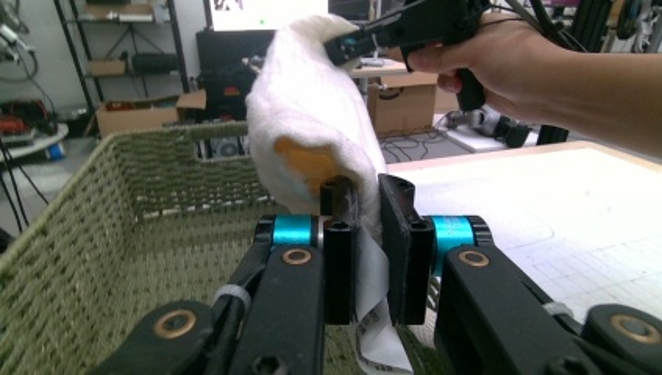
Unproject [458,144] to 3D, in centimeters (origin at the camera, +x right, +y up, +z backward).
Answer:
(95.5, 32.5, -254.7)

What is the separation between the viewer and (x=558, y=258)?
15.01 inches

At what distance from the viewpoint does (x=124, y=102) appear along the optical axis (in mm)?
2470

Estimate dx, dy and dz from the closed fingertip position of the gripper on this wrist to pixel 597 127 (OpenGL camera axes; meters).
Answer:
(0.164, 0.047, -0.106)

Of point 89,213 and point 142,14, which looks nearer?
point 89,213

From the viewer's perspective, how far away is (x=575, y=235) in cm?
42.2

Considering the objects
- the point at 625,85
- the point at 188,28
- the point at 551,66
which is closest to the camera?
the point at 625,85

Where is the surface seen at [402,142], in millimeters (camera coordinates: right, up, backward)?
(538, 341, -2585)

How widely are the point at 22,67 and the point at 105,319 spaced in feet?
10.618

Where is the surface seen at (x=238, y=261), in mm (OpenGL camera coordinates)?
(-101, -80, -367)

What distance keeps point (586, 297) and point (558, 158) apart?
0.401 metres

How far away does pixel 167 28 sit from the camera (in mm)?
2718

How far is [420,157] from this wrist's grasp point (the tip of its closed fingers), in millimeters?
2318

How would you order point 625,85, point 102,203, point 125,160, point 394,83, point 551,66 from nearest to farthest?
point 625,85 → point 551,66 → point 102,203 → point 125,160 → point 394,83

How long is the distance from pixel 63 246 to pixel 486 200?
49.8 cm

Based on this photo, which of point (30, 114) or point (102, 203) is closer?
point (102, 203)

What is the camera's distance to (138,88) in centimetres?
290.5

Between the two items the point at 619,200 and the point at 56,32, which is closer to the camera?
the point at 619,200

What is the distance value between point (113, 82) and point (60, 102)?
422mm

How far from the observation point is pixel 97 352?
0.268 m

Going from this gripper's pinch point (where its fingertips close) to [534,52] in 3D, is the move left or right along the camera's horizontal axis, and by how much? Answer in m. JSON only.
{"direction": "right", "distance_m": 0.128}

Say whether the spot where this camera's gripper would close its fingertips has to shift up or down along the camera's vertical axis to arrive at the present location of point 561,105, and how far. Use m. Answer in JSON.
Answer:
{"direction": "up", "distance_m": 0.063}

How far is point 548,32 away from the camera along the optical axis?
0.250 meters

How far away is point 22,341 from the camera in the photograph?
20.1 cm

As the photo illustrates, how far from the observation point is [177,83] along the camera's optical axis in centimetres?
296.2

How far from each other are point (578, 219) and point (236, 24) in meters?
1.674

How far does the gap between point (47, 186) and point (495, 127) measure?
2.924m
